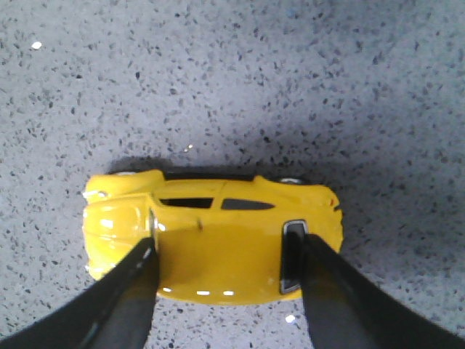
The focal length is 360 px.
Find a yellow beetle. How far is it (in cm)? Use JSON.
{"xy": [227, 233], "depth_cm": 11.4}
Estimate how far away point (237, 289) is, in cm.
11.3
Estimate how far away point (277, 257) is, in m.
0.115
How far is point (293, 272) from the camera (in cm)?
11.6
